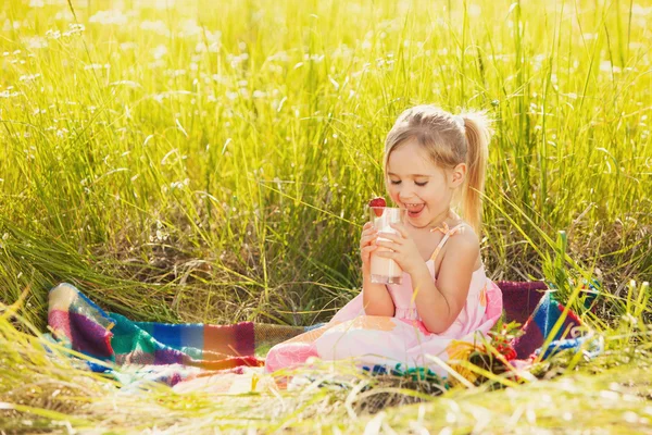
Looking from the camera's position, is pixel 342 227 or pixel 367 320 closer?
pixel 367 320

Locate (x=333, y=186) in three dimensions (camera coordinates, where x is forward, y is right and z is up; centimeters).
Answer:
(321, 3, 12)

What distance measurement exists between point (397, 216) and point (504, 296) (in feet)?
2.56

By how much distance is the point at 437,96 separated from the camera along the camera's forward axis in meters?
3.29

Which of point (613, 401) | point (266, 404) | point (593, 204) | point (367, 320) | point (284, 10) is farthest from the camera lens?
point (284, 10)

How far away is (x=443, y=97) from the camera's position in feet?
10.7

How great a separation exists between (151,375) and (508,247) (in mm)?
1374

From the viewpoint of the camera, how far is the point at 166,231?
10.7 ft

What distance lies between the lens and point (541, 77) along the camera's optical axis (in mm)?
3201

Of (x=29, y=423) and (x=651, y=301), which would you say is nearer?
(x=29, y=423)

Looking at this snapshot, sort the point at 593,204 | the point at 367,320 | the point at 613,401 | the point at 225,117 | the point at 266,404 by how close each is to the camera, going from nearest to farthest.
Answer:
1. the point at 613,401
2. the point at 266,404
3. the point at 367,320
4. the point at 593,204
5. the point at 225,117

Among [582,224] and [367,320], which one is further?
[582,224]

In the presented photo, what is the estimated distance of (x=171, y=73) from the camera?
3.63 meters

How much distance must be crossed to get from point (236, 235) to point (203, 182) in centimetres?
32

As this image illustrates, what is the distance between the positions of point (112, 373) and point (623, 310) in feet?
5.30

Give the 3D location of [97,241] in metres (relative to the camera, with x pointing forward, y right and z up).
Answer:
(3.20, -0.86, -0.09)

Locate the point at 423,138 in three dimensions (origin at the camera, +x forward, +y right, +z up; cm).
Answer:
(245, 28, 23)

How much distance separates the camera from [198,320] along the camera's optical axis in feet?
10.1

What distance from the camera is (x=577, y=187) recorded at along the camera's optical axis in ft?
10.1

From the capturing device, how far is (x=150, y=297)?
312cm

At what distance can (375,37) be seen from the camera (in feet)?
10.7

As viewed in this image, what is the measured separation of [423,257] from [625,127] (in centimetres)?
115

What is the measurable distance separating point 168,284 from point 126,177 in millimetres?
462
